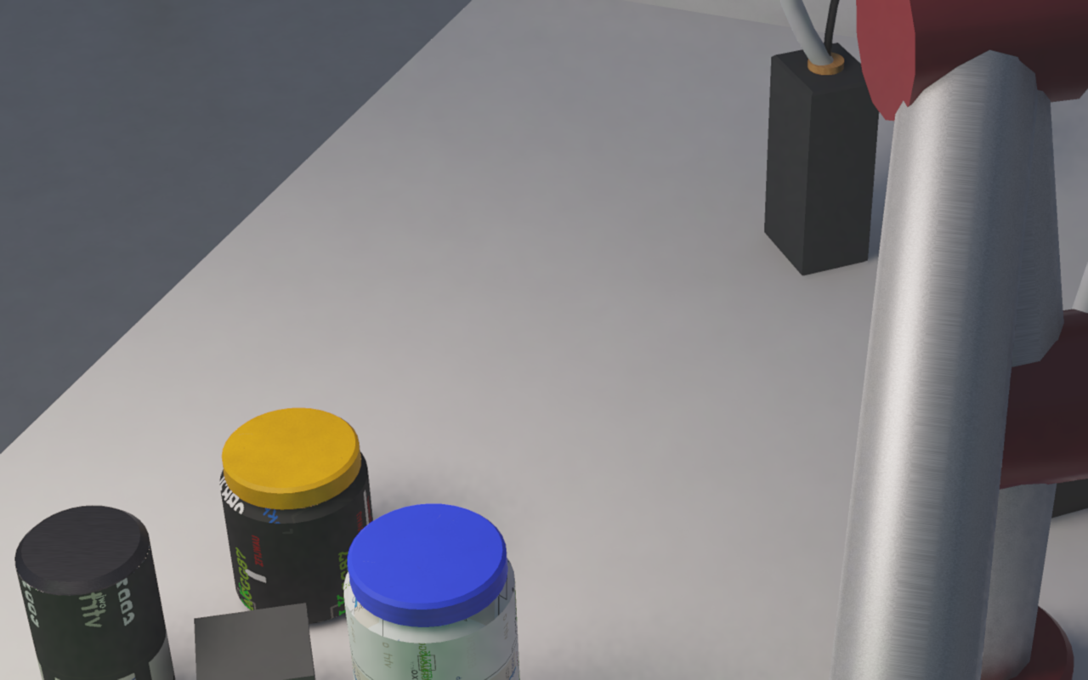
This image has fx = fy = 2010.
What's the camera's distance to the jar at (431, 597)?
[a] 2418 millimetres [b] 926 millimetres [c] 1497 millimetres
b
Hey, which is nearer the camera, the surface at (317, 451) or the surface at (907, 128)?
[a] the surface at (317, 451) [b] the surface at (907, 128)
b
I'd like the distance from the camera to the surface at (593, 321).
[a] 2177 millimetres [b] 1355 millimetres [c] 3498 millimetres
b
